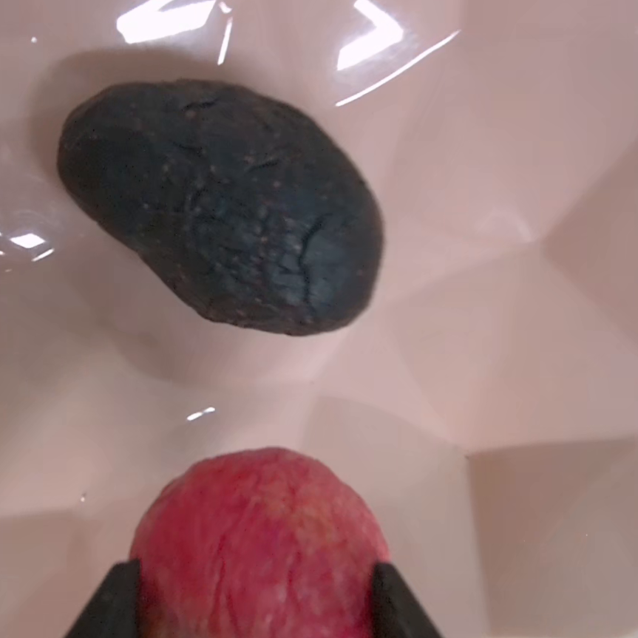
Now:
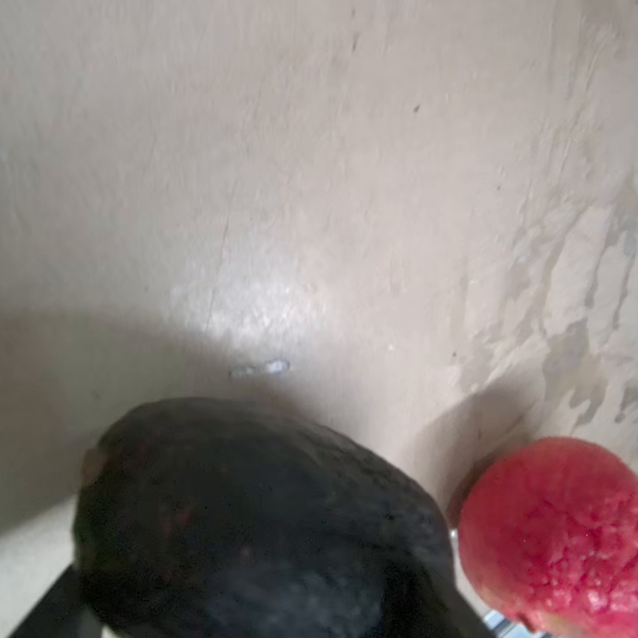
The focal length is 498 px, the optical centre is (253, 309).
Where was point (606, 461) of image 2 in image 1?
moved
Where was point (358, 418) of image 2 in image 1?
out of view
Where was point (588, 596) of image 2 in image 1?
moved
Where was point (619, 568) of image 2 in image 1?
moved
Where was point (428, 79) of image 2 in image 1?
out of view
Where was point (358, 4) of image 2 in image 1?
out of view
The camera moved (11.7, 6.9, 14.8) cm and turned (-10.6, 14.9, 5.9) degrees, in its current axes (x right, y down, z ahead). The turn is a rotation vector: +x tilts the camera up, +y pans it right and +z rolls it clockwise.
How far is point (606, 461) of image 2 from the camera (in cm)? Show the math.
Same point in image 1: it moved, so can't triangulate
Estimated depth ≈ 14.6 cm
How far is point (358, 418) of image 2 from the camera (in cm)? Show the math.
Same point in image 1: out of view, so can't triangulate
Estimated depth ≈ 14.6 cm
